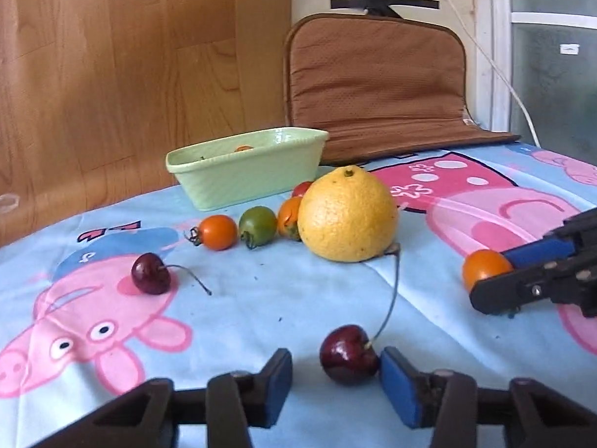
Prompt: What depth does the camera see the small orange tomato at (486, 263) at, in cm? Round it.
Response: 20 centimeters.

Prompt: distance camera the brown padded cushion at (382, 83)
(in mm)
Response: 574 millimeters.

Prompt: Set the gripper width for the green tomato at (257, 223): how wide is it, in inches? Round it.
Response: 1 inch.

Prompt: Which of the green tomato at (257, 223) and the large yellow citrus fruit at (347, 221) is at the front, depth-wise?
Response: The large yellow citrus fruit.

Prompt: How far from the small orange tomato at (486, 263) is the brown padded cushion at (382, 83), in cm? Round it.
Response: 50 centimeters.

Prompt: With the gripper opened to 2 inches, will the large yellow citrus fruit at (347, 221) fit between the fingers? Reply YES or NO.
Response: NO.

